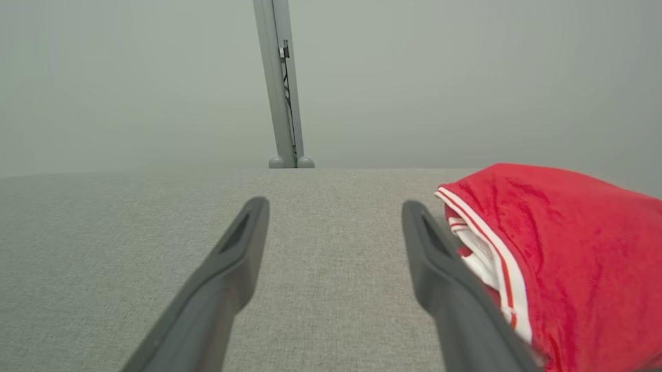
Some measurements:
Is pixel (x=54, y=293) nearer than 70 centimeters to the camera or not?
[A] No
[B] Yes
B

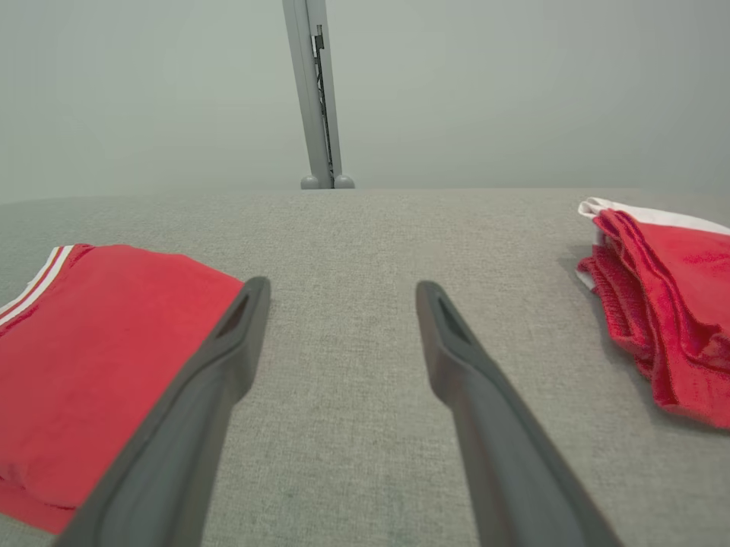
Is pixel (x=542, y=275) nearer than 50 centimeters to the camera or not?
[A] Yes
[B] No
A

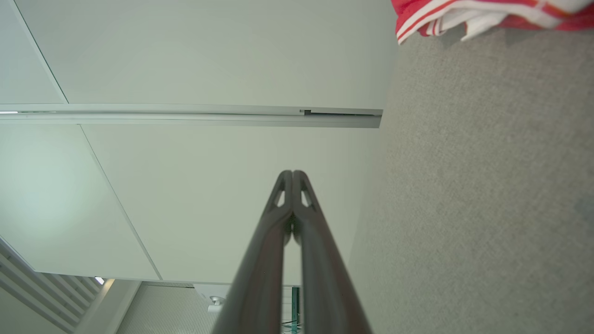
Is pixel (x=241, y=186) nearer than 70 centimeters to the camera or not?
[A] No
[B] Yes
A

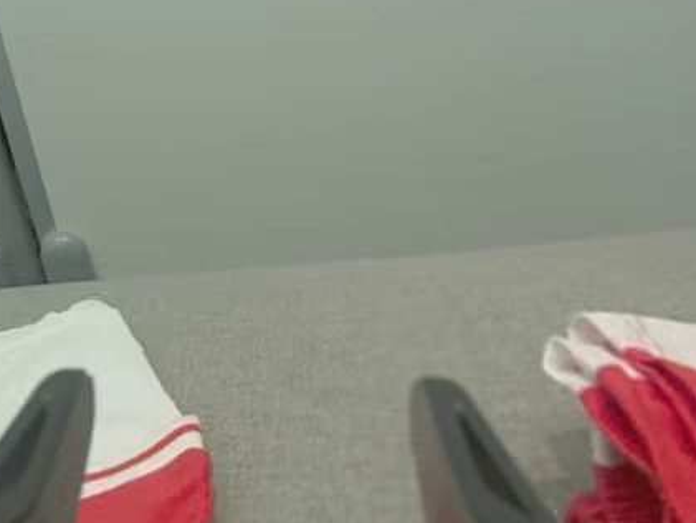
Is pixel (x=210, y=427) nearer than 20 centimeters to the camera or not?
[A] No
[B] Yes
A

